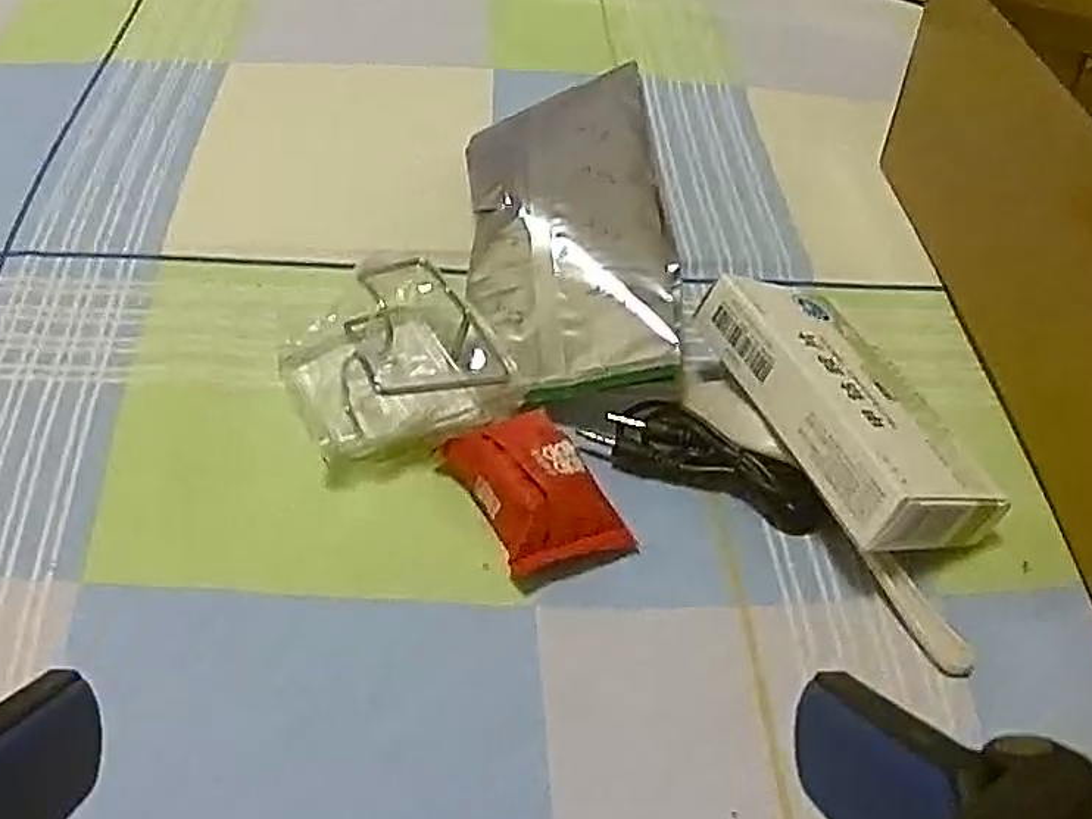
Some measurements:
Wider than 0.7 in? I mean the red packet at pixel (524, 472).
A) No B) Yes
B)
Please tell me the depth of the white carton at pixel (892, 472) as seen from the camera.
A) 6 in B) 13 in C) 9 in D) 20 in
B)
